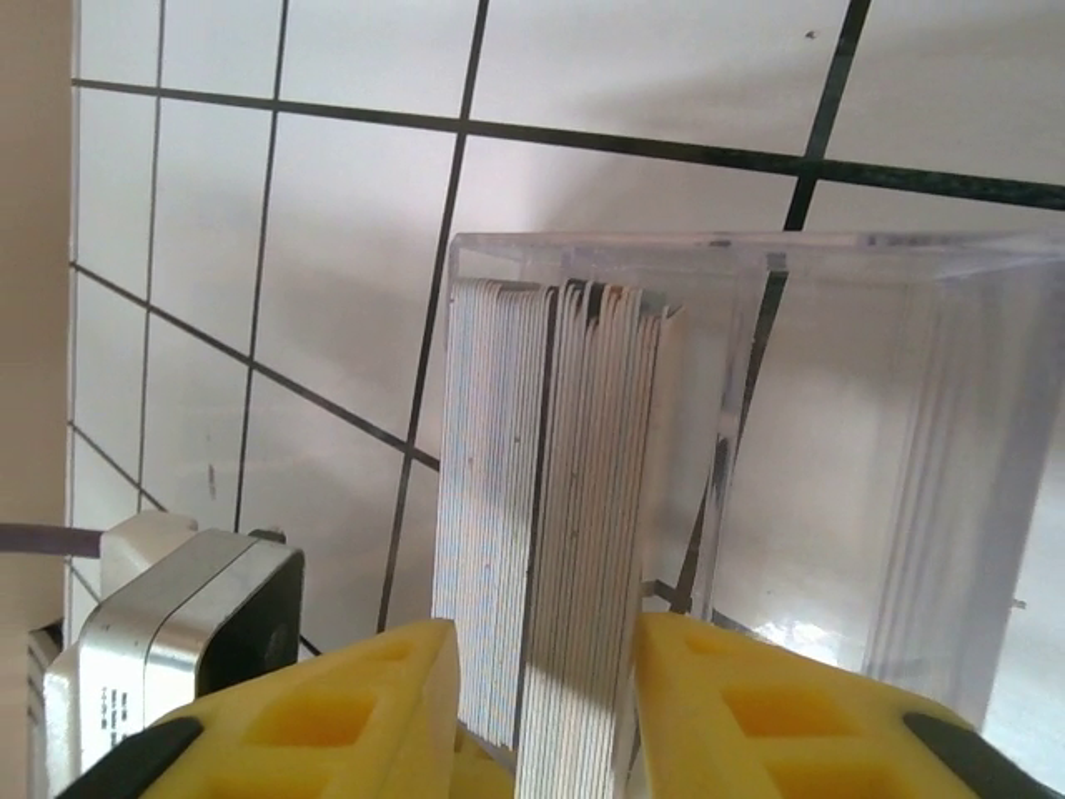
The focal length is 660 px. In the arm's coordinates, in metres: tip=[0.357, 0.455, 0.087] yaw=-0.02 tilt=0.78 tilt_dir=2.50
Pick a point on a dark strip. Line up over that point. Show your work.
Dark strip: at (283, 29)
Spot straight below the gripper: (576, 633)
Offset right in the image ≈ -0.164 m
Offset up in the image ≈ 0.168 m
Image right, in the arm's axes = (cos(yaw), sin(yaw)) = (cos(-0.02), sin(-0.02)) = (1.000, -0.020)
Image up, in the arm's axes = (-sin(yaw), cos(yaw)) = (0.020, 1.000)
Move = offset right · image right + offset up · image up = -0.164 · (1.000, -0.020) + 0.168 · (0.020, 1.000) = (-0.161, 0.171) m
Target = tip + move = (0.357, 0.455) + (-0.161, 0.171) = (0.196, 0.626) m
Distance to move = √((-0.161)² + 0.171²) = 0.235 m
Lined up before moving (within 0.02 m)? 0.235 ≥ 0.02, so no
